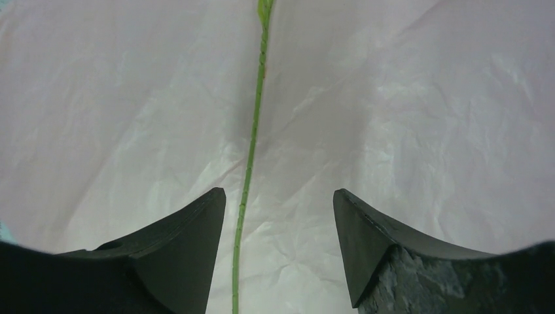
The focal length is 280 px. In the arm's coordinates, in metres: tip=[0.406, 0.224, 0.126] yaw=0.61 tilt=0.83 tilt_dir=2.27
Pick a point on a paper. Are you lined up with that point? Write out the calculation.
Paper: pixel (407, 118)
Going straight down, the gripper lands at: (292, 173)
Offset right in the image ≈ 0.104 m
Offset up in the image ≈ 0.051 m
Image right, in the arm's axes = (cos(yaw), sin(yaw)) = (cos(0.61), sin(0.61)) = (0.820, 0.573)
Image up, in the arm's axes = (-sin(yaw), cos(yaw)) = (-0.573, 0.820)
Move = offset right × image right + offset up × image up = 0.104 × (0.820, 0.573) + 0.051 × (-0.573, 0.820) = (0.056, 0.101) m
Target = tip + move = (0.406, 0.224) + (0.056, 0.101) = (0.462, 0.325) m
Distance to move = √(0.056² + 0.101²) = 0.115 m
Lined up (within 0.02 m)? 0.115 ≥ 0.02, so no
